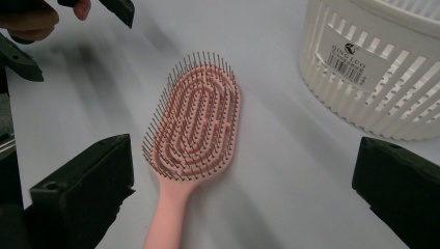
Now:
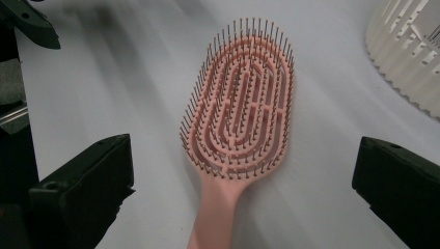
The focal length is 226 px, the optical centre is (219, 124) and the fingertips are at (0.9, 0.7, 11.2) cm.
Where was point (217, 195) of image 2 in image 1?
[171, 194]
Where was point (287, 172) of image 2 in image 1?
[234, 174]
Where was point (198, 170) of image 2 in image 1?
[158, 175]
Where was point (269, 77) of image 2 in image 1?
[219, 97]
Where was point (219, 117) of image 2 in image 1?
[177, 133]
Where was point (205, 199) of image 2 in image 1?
[162, 198]
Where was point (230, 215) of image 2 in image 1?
[182, 209]
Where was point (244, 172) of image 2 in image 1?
[194, 174]
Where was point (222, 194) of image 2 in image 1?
[176, 193]
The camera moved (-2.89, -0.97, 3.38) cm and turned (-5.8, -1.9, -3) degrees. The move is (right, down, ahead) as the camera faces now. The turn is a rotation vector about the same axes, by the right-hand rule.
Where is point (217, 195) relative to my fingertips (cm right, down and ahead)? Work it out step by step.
In image 1: (171, 194)
Lens distortion: small
Corrected for the turn = (171, 194) rotated by (5.8, 1.9, 3) degrees = (177, 167)
Shift in x = 177 - 217 = -40 px
Pixels from centre = 177 - 219 = -42 px
Depth = (focal length · move right - pixels from centre · move ahead) / shift = (226 · (-2.89) - (-42) · 3.38) / (-40) = (-653.14 - (-141.96)) / (-40) = -511.18 / (-40) = 12.8 cm
Right of the camera = (x - centre x) · depth / focal length = (217 - 219) · 12.8 / 226 = -0.1 cm
Down from the camera = (y - centre y) · depth / focal length = (195 - 124) · 12.8 / 226 = 4.0 cm
Offset = (right, down, depth) - fingertips = (-0.1, 4.0, 12.8) - (0.9, 0.7, 11.2) = (-1.0, 3.3, 1.6) cm
Between the fingers? no
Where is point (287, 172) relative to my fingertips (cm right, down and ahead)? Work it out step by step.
In image 1: (234, 174)
Lens distortion: small
Corrected for the turn = (234, 174) rotated by (5.8, 1.9, 3) degrees = (239, 151)
Shift in x = 239 - 287 = -48 px
Pixels from centre = 239 - 219 = 20 px
Depth = (focal length · move right - pixels from centre · move ahead) / shift = (226 · (-2.89) - 20 · 3.38) / (-48) = (-653.14 - 67.6) / (-48) = -720.74 / (-48) = 15.0 cm
Right of the camera = (x - centre x) · depth / focal length = (287 - 219) · 15.0 / 226 = 4.5 cm
Down from the camera = (y - centre y) · depth / focal length = (172 - 124) · 15.0 / 226 = 3.2 cm
Offset = (right, down, depth) - fingertips = (4.5, 3.2, 15.0) - (0.9, 0.7, 11.2) = (3.6, 2.5, 3.8) cm
Between the fingers? no
